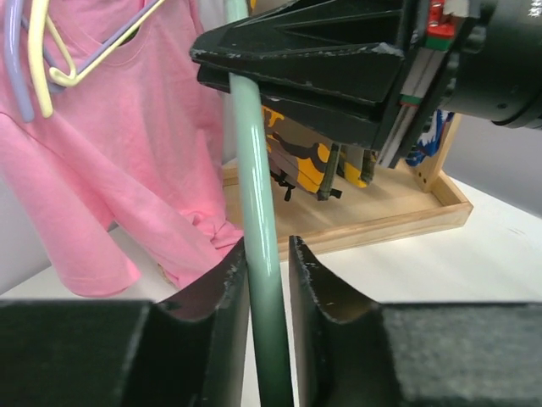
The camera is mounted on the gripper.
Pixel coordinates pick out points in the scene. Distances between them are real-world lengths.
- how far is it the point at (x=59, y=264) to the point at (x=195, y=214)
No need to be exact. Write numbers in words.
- Twenty-seven centimetres.
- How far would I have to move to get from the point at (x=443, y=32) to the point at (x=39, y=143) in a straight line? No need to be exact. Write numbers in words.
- Thirty-one centimetres.
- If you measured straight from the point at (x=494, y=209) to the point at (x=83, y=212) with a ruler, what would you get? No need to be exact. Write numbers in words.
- Seventy centimetres.
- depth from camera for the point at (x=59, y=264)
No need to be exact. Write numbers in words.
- Thirty-two centimetres.
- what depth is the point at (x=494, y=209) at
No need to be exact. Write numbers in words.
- Sixty-five centimetres.
